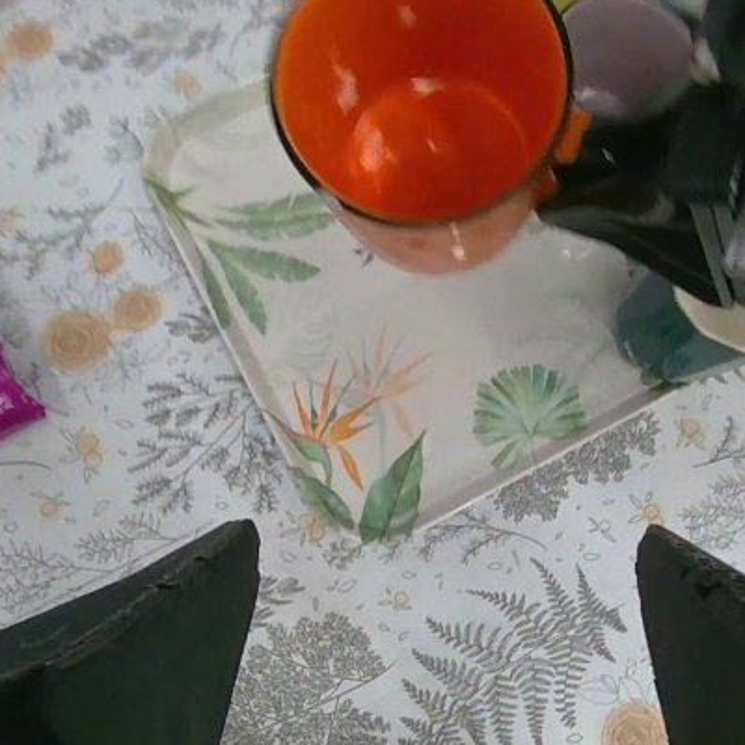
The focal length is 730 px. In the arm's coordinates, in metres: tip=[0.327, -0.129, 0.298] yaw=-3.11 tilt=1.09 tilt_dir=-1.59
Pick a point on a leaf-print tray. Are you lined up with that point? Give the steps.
Leaf-print tray: pixel (408, 390)
Spot straight below the gripper: (398, 582)
Gap right in the image ≈ 0.004 m
Gap up in the image ≈ 0.116 m
Image right, in the arm's axes = (cos(yaw), sin(yaw)) = (cos(-3.11), sin(-3.11)) = (-1.000, -0.032)
Image up, in the arm's axes = (-sin(yaw), cos(yaw)) = (0.032, -1.000)
Move = gap right × image right + gap up × image up = 0.004 × (-1.000, -0.032) + 0.116 × (0.032, -1.000) = (0.000, -0.116) m
New position = tip + move = (0.327, -0.129) + (0.000, -0.116) = (0.327, -0.245) m
Length of the move = √(0.000² + (-0.116)²) = 0.116 m
Lined up (within 0.02 m)? 0.116 ≥ 0.02, so no
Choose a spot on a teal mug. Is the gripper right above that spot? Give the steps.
Teal mug: pixel (678, 338)
Spot straight below the gripper: (398, 582)
Gap right in the image ≈ 0.138 m
Gap up in the image ≈ 0.122 m
Image right, in the arm's axes = (cos(yaw), sin(yaw)) = (cos(-3.11), sin(-3.11)) = (-1.000, -0.032)
Image up, in the arm's axes = (-sin(yaw), cos(yaw)) = (0.032, -1.000)
Move = gap right × image right + gap up × image up = 0.138 × (-1.000, -0.032) + 0.122 × (0.032, -1.000) = (-0.134, -0.126) m
New position = tip + move = (0.327, -0.129) + (-0.134, -0.126) = (0.193, -0.255) m
Length of the move = √((-0.134)² + (-0.126)²) = 0.184 m
Lined up (within 0.02 m)? 0.184 ≥ 0.02, so no
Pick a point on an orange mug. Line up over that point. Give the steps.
Orange mug: pixel (425, 110)
Spot straight below the gripper: (398, 582)
Gap right in the image ≈ 0.002 m
Gap up in the image ≈ 0.176 m
Image right, in the arm's axes = (cos(yaw), sin(yaw)) = (cos(-3.11), sin(-3.11)) = (-1.000, -0.032)
Image up, in the arm's axes = (-sin(yaw), cos(yaw)) = (0.032, -1.000)
Move = gap right × image right + gap up × image up = 0.002 × (-1.000, -0.032) + 0.176 × (0.032, -1.000) = (0.004, -0.176) m
New position = tip + move = (0.327, -0.129) + (0.004, -0.176) = (0.331, -0.305) m
Length of the move = √(0.004² + (-0.176)²) = 0.176 m
Lined up before moving (within 0.02 m)? 0.176 ≥ 0.02, so no
